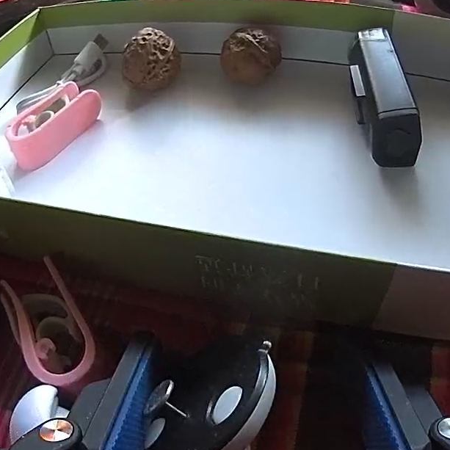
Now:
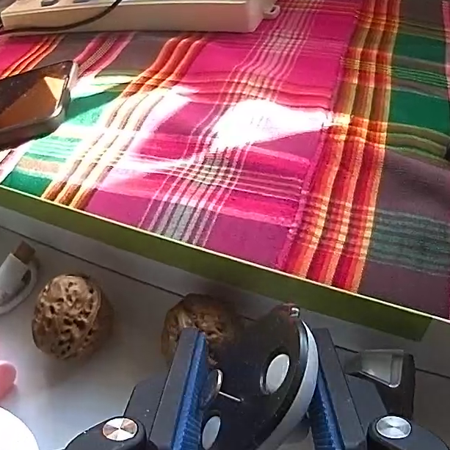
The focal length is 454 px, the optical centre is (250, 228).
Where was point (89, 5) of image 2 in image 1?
out of view
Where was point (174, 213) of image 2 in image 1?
hidden
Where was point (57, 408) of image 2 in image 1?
[137, 124]
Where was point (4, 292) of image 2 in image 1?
[83, 69]
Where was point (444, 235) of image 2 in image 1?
hidden
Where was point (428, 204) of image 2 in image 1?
hidden
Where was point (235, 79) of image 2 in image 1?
out of view
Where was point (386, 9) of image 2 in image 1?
out of view
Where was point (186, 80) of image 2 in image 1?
out of view
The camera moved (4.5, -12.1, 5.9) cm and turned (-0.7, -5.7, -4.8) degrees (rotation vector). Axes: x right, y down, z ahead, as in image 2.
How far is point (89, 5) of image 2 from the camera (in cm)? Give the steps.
In image 1: out of view, so can't triangulate
Estimated depth ≈ 31.9 cm
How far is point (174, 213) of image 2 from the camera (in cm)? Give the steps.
In image 1: hidden, so can't triangulate
Estimated depth ≈ 19.6 cm
